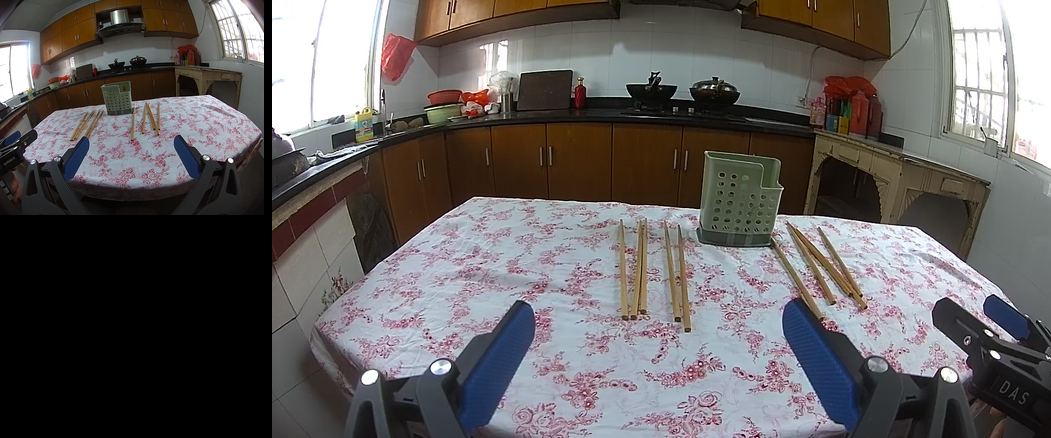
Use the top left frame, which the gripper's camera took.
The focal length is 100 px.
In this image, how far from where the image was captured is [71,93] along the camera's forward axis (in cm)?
166.3

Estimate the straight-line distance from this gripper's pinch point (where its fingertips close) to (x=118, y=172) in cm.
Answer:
14.1

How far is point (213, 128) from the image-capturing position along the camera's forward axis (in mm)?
274

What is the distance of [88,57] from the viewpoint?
1.947 meters

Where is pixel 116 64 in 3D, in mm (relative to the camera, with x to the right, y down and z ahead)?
(-265, -729, 1631)

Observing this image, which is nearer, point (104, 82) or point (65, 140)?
point (65, 140)

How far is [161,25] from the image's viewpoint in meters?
1.352

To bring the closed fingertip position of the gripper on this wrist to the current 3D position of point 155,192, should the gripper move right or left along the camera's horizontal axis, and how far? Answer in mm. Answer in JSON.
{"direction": "right", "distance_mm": 48}

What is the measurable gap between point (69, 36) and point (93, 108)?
1955 millimetres

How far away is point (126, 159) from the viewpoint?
0.240 m

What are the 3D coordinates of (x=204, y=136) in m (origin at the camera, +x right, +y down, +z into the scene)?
(0.237, 0.094, 0.260)

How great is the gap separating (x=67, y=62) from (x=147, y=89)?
2.059m

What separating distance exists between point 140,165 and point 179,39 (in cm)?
250.1

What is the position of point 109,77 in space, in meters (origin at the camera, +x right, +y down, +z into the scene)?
(-0.357, -0.487, 1.567)

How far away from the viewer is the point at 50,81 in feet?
5.899

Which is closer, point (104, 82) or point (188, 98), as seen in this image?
point (188, 98)

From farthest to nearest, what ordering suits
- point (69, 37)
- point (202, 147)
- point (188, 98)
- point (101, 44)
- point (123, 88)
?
point (101, 44) → point (69, 37) → point (188, 98) → point (123, 88) → point (202, 147)

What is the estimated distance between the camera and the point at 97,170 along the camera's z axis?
0.208 m

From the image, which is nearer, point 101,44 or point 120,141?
point 120,141

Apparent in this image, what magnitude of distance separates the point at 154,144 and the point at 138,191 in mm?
148

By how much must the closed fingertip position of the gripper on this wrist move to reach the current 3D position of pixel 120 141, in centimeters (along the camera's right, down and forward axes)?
(-3.6, 7.1, 17.8)

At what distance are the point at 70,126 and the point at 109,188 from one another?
1.203 feet

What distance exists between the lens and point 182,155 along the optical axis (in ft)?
0.282

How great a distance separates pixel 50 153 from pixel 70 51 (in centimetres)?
230.5

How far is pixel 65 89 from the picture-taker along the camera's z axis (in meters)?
1.630

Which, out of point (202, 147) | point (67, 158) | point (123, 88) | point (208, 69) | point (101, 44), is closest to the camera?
point (67, 158)

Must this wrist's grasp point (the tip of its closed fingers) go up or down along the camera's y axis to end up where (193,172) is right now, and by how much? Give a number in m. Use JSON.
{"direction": "down", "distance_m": 0.018}
